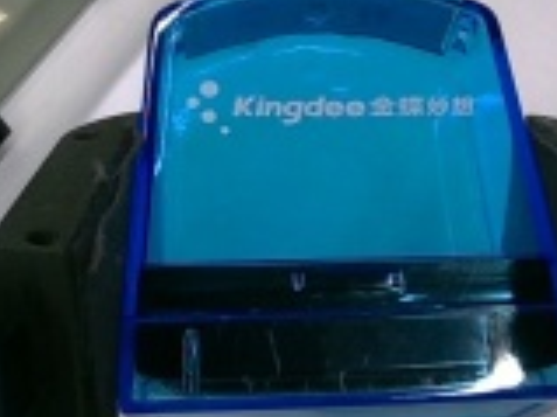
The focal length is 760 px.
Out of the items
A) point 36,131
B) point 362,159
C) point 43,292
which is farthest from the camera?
point 36,131

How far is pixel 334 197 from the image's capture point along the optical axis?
0.093 meters

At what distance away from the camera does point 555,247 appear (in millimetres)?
92

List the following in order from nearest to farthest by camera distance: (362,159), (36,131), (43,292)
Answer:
(43,292) → (362,159) → (36,131)

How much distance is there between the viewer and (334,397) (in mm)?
83

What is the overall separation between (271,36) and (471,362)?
4.8 cm

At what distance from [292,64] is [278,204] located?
2.0 centimetres

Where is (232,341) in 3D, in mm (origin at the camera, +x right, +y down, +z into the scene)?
(-5, 15, 85)

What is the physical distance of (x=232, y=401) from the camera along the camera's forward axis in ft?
0.274

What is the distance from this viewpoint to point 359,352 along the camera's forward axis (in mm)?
85

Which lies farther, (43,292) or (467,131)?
(467,131)

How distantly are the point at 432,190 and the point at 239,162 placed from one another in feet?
0.079

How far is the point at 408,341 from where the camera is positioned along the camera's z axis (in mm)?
86

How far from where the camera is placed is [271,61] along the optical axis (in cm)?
10.0

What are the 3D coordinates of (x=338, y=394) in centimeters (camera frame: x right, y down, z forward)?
(0.6, 2.0, 8.3)

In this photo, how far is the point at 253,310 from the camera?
0.285ft

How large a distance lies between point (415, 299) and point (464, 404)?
0.50 inches

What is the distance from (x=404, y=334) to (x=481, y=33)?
0.141 ft

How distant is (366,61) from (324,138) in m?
0.013

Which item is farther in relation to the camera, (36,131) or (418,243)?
(36,131)

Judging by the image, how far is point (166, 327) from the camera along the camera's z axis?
0.086 metres

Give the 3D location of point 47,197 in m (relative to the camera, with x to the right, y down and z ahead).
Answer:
(-0.025, -0.001, 0.084)

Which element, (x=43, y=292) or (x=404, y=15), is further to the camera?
(x=404, y=15)
